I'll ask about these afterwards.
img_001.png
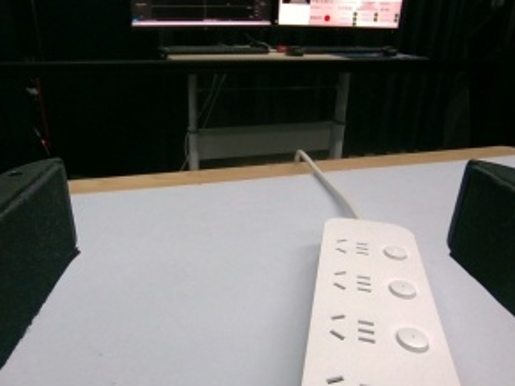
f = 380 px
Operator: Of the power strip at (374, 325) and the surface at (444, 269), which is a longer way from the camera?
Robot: the surface at (444, 269)
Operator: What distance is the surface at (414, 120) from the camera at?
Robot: 2.6m
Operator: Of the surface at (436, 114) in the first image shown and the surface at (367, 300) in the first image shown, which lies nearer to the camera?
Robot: the surface at (367, 300) in the first image shown
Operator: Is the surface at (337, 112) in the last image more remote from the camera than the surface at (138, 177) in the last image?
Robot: yes
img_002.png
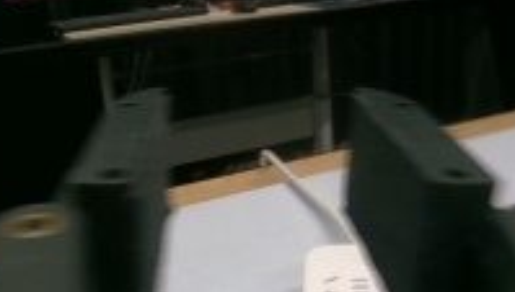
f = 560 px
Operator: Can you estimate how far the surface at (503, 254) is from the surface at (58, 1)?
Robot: 1.9m
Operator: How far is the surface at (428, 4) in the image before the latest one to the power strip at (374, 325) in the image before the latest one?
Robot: 2.4m
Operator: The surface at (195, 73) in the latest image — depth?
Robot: 2.2m
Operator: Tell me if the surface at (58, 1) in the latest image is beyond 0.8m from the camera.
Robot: yes
